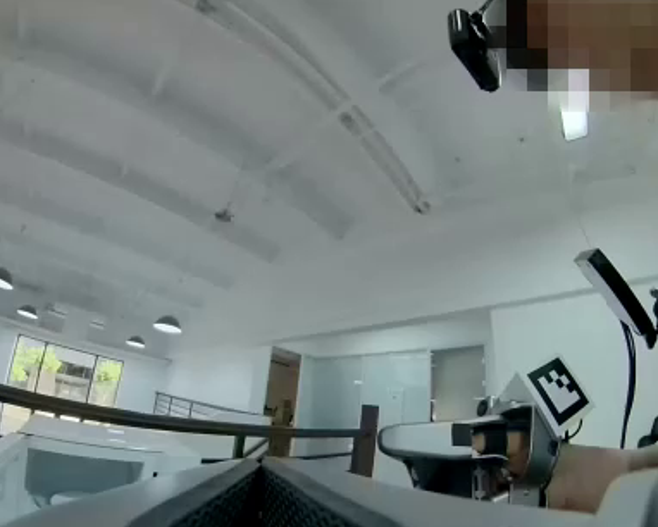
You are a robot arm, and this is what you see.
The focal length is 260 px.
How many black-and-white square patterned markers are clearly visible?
One marker
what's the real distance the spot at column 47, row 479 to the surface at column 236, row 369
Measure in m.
4.89
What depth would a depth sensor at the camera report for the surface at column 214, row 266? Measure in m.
5.12
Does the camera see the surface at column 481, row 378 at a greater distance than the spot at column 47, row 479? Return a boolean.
true
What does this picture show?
It shows a bright indoor space with a white ceiling, seen from a low angle, with a person's hand at a gripper-like device on the right.
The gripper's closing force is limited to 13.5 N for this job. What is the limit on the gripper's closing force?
The closing force is limited to 13.5 N.
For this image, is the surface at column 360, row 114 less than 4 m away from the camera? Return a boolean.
true
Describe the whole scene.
The camera looks up at a large white room with a beamed ceiling, hanging lamps and a window on the left. A dark rail runs across the lower left, and on the right a hand is at a gripper-like device with a black-and-white patterned marker on it. Part of the upper right corner is pixelated.
